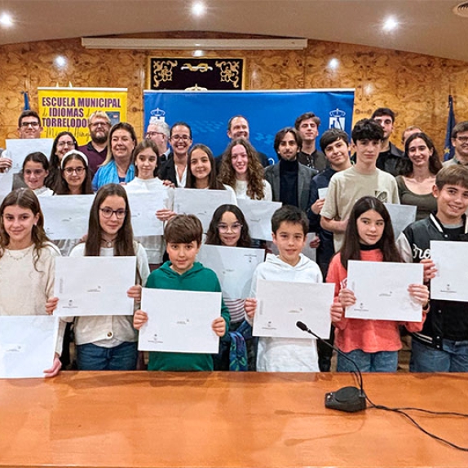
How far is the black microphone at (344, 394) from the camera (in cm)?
174.1
